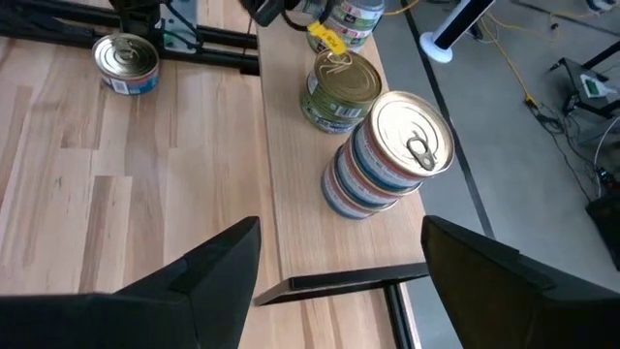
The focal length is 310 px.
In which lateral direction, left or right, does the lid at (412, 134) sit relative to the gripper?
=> right
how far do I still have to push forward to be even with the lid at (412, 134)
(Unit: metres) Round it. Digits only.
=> 0.18
